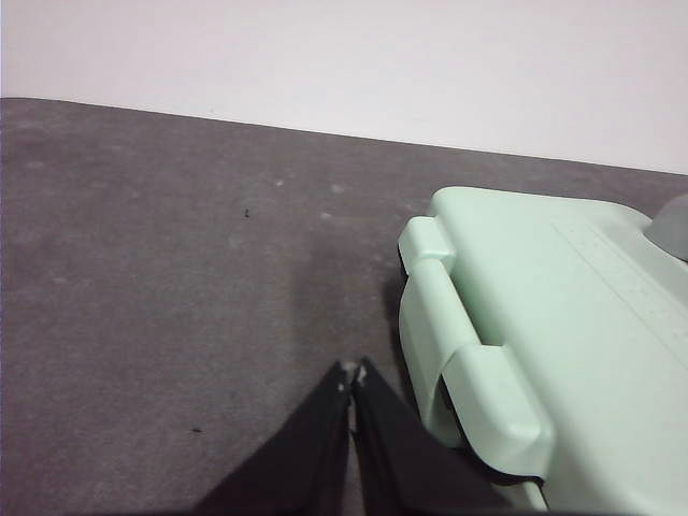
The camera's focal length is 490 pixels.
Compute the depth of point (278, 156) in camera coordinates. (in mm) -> It's 599 mm away.
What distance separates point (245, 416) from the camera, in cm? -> Somewhere near 26.3 cm.
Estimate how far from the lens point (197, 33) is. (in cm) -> It's 62.9 cm away.
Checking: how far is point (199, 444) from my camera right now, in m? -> Roughly 0.244 m from the viewpoint.
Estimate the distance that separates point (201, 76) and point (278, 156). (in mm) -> Around 173 mm, point to point.
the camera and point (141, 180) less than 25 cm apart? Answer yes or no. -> no
